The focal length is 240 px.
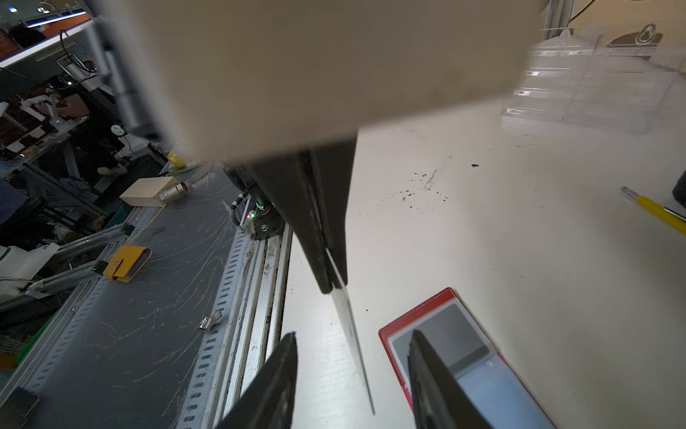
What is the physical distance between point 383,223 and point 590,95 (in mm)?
413

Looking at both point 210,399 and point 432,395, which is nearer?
point 432,395

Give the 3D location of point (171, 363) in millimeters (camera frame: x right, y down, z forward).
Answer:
(-272, 218, 367)

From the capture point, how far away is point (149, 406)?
0.336 metres

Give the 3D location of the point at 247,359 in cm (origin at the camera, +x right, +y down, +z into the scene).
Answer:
(-14.0, 19.1, 33.0)

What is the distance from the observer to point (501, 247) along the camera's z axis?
1.009 ft

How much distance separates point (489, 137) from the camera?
16.99 inches

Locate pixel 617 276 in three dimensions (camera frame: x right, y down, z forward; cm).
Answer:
(28.1, 6.5, 25.1)

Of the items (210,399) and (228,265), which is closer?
(210,399)

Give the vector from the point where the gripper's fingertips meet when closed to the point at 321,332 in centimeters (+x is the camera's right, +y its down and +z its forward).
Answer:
(-3.7, 10.1, 22.4)

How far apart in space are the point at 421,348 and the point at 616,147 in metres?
0.455

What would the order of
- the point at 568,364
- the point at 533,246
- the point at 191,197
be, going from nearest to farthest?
1. the point at 568,364
2. the point at 533,246
3. the point at 191,197

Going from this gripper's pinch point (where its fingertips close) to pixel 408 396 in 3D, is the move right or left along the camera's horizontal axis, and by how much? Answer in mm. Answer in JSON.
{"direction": "right", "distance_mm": 60}

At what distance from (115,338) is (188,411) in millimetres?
256

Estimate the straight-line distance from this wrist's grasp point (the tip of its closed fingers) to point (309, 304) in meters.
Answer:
0.272

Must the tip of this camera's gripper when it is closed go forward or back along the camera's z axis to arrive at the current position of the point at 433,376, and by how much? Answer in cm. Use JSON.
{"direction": "back", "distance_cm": 2.4}

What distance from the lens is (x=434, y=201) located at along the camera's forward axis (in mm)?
387

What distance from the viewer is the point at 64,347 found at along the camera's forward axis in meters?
0.473

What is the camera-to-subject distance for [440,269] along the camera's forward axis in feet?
1.038

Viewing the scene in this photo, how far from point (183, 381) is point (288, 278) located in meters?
0.192

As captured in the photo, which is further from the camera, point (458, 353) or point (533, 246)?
point (533, 246)

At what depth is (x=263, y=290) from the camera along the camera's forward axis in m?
0.393

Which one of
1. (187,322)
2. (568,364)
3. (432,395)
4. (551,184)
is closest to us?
(432,395)

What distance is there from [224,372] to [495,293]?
1.196 ft

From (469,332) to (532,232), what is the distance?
149 mm

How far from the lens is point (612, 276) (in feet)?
0.827

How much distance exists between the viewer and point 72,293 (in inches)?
22.79
